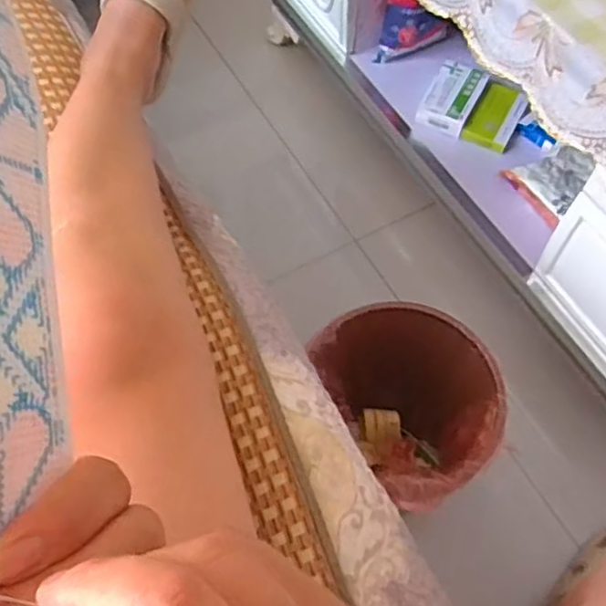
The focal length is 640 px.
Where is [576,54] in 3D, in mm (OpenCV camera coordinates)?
(284, -259, 663)

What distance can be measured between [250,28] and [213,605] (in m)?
1.758

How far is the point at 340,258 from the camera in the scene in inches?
45.88

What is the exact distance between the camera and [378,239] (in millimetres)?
1246

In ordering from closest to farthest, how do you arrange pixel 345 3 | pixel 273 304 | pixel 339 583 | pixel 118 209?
pixel 339 583
pixel 118 209
pixel 273 304
pixel 345 3

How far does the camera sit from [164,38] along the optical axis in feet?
2.454

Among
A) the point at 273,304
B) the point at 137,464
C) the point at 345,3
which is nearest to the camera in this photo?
the point at 137,464

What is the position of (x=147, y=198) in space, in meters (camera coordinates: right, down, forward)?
(-0.136, -0.091, 0.556)

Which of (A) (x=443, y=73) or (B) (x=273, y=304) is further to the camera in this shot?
(A) (x=443, y=73)

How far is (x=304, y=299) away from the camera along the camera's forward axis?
3.793 feet

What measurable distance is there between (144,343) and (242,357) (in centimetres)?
12.2

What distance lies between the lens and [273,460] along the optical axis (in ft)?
1.648

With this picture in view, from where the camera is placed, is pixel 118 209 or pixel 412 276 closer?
pixel 118 209

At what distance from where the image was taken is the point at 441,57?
115.0 cm

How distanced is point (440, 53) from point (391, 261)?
0.389 m

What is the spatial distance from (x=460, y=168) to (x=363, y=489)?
2.348 ft

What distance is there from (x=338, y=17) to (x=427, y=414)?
2.337ft

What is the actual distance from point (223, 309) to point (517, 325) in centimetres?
67.3

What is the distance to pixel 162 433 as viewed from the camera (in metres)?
0.424

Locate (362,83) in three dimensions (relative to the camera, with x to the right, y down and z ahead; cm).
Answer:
(11.4, -41.8, 121.3)

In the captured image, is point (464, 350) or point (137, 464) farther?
point (464, 350)

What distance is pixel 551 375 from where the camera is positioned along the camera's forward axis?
1024mm

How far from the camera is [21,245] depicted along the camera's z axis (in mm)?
195
